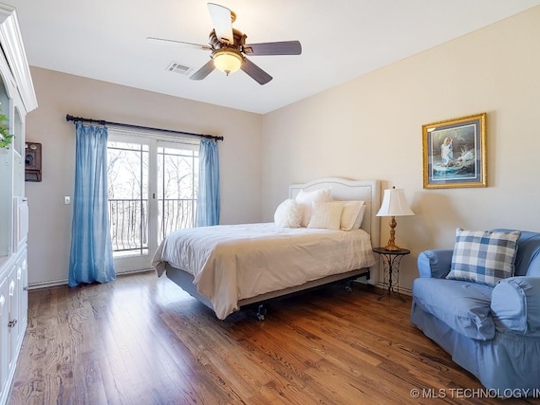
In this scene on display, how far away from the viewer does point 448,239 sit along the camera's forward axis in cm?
300

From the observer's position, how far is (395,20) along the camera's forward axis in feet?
8.51

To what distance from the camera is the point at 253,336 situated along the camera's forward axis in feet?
7.86

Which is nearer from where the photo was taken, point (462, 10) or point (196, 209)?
point (462, 10)

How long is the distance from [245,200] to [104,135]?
2.53 m

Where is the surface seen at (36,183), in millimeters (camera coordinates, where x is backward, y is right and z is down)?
(-3729, -2974, -241)

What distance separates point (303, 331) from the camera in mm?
2471

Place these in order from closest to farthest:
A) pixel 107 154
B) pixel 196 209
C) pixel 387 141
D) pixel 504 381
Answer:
pixel 504 381 < pixel 387 141 < pixel 107 154 < pixel 196 209

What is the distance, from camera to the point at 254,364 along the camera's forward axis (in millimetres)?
1980

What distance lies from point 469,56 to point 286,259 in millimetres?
2767

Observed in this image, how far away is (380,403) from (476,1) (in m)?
3.15

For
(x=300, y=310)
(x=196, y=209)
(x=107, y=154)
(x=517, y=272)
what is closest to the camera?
(x=517, y=272)

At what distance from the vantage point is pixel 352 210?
355 centimetres

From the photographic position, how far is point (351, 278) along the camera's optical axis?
3.44 metres

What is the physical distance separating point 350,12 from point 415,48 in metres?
1.12

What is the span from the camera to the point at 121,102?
14.0ft

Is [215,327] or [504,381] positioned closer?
[504,381]

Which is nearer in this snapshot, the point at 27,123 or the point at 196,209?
the point at 27,123

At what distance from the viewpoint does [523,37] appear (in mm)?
2458

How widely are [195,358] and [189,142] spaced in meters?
3.65

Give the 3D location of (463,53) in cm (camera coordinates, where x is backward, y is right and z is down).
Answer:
(-285, 200, -154)

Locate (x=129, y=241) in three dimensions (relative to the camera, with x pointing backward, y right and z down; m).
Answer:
(-4.45, -2.16, 0.60)

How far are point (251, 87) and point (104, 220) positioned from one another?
9.32 ft
